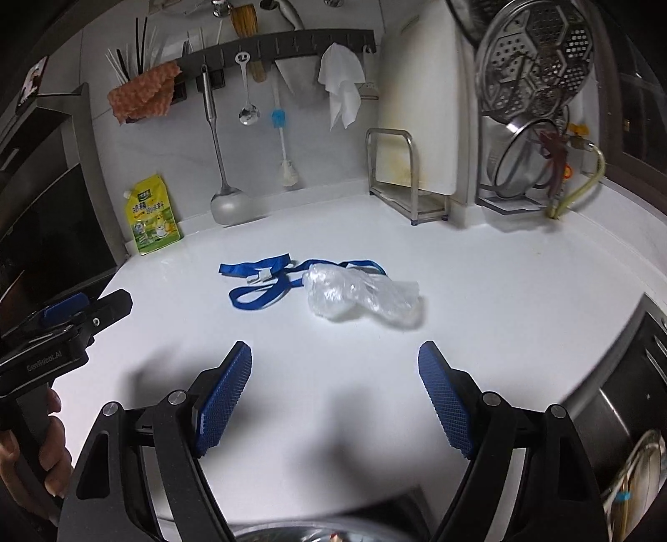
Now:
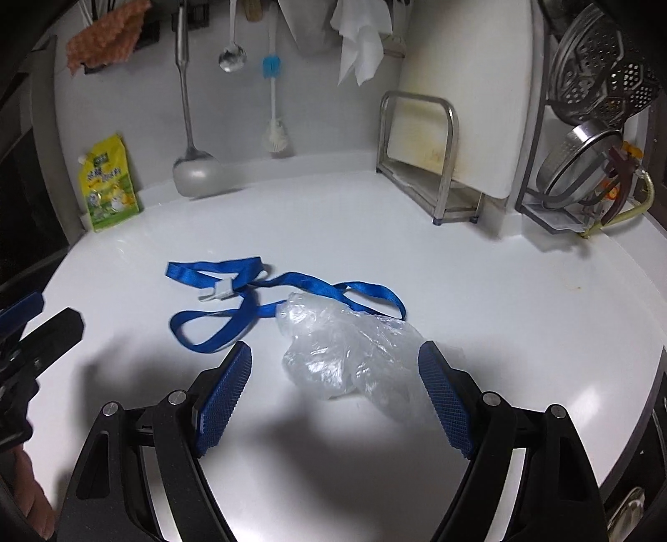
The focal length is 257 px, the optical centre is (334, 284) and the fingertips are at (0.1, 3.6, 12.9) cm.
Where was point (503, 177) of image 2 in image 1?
[449, 177]
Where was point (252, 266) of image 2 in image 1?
[282, 259]
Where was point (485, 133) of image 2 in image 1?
[433, 149]
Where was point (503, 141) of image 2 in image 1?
[445, 152]
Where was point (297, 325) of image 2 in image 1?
[315, 278]
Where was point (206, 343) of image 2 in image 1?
[254, 302]
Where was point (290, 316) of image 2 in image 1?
[311, 274]
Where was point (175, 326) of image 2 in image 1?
[233, 297]
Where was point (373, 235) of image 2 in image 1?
[366, 236]
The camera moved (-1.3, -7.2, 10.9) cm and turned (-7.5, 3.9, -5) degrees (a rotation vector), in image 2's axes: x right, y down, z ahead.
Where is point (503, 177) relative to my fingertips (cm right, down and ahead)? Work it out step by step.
Same point in image 1: (449, 177)
Lens distortion: too large to triangulate
Estimated depth ≈ 20.5 cm
Right of the camera ≈ 17.4 cm
Down from the camera ≈ -11.0 cm
From the fingertips = (right, down, depth) − fingertips = (17.4, -11.0, 20.5) − (0.1, 3.6, 12.9) = (17.3, -14.6, 7.6) cm
Between the fingers? no
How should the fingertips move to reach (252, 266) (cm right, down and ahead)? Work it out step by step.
Same point in image 1: (282, 259)
Lens distortion: small
With the camera's turn undone = (282, 259) rotated by (7.5, -3.9, 5) degrees = (266, 218)
Shift in y = 218 − 266 = -48 px
Pixels from centre = 218 − 284 = -66 px
Depth = (focal length × move down − pixels from centre × move ahead) ÷ shift = (257 × (-7.2) − (-66) × 10.9) ÷ (-48) = (-1850.4 − (-719.4)) ÷ (-48) = -1131 ÷ (-48) = 23.6 cm
Right of the camera ≈ -7.8 cm
Down from the camera ≈ -1.8 cm
From the fingertips = (right, down, depth) − fingertips = (-7.8, -1.8, 23.6) − (0.1, 3.6, 12.9) = (-7.9, -5.4, 10.7) cm
Between the fingers? no
